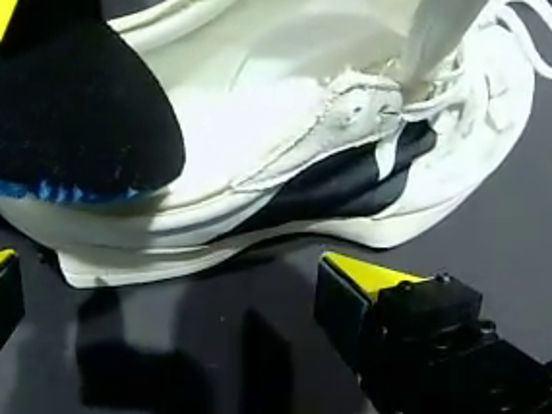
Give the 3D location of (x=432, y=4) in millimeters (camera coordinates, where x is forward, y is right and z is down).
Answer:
(78, 37, -41)

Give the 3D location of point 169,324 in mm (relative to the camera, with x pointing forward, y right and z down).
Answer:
(185, -47, 57)

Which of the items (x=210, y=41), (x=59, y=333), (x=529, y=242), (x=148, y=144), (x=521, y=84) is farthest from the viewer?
(x=529, y=242)

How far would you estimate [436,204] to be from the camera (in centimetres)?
18.7

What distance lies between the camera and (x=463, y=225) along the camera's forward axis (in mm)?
222

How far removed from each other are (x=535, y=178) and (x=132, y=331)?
0.848 feet

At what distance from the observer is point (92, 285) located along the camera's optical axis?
0.175m

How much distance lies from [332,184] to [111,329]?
0.403ft

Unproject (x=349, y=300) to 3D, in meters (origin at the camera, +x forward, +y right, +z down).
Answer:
(0.102, 0.019, 0.024)

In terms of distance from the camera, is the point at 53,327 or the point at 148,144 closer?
the point at 148,144

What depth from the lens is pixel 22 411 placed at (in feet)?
0.515

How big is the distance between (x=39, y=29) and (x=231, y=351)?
0.157 metres

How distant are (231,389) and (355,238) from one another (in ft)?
0.300

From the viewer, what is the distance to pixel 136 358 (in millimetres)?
177

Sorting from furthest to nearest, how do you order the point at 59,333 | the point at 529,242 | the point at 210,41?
the point at 529,242, the point at 59,333, the point at 210,41

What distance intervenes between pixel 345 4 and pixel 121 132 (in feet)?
0.328

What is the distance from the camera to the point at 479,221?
0.224 m

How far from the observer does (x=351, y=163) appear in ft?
0.453

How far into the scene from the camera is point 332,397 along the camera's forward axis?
0.185m

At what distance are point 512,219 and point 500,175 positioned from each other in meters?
0.029

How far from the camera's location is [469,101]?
0.166m

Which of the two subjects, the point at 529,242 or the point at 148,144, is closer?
the point at 148,144
